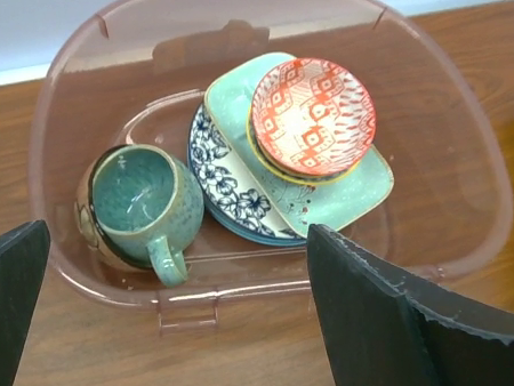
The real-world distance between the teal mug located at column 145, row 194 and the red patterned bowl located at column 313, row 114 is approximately 19 cm.
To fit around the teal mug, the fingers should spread 12 cm.
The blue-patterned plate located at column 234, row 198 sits 49 cm from the camera.
